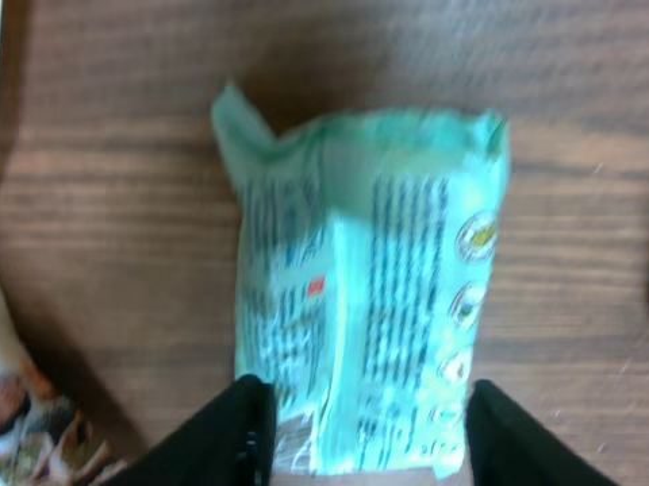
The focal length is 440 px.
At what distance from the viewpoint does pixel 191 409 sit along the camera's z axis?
6.38 inches

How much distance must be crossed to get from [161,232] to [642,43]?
0.475ft

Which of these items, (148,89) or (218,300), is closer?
(148,89)

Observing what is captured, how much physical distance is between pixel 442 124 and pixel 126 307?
11.3cm

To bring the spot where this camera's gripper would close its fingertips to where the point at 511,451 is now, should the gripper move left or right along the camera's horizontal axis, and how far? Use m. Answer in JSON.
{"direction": "right", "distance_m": 0.021}

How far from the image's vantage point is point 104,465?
153 millimetres

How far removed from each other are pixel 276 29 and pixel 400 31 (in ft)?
0.105

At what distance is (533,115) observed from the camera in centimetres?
11.7

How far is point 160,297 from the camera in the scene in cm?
14.6

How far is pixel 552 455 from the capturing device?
0.059 m

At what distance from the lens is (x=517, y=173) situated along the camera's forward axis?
12.3 cm

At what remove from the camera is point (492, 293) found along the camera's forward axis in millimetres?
137

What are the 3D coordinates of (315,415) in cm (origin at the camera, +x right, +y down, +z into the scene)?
(-0.2, 4.9, 12.4)

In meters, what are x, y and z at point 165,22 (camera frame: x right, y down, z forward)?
(-0.040, -0.056, 0.115)

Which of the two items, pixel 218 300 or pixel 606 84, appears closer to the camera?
pixel 606 84

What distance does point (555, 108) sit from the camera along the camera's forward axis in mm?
115

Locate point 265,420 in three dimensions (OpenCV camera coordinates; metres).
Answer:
(-0.012, 0.038, 0.095)

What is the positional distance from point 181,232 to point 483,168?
0.292ft

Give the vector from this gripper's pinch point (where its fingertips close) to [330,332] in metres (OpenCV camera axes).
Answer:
(-0.007, -0.011, 0.019)

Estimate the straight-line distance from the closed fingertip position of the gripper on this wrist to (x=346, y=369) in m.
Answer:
0.023

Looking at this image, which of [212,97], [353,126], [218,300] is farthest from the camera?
[218,300]

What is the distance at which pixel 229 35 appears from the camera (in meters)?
0.115

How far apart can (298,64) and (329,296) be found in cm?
6.1

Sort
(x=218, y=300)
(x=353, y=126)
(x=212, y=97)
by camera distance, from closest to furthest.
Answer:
(x=353, y=126)
(x=212, y=97)
(x=218, y=300)

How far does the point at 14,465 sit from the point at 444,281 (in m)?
0.128

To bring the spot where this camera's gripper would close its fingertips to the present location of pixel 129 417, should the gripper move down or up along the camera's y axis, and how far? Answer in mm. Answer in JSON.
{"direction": "down", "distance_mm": 29}

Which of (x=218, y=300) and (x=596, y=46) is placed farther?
(x=218, y=300)
